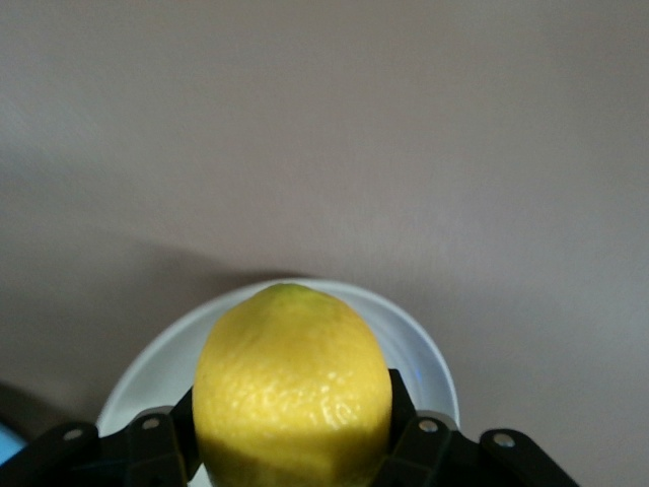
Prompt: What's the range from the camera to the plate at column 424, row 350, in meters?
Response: 0.213 m

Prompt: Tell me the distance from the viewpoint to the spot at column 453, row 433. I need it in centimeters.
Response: 11.0 cm

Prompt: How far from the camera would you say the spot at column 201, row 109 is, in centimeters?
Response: 19.4 cm

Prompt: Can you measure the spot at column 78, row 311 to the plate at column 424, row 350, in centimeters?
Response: 17.5 cm

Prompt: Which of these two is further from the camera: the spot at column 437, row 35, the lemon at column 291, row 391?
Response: the spot at column 437, row 35

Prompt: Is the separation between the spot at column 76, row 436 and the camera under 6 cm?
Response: no

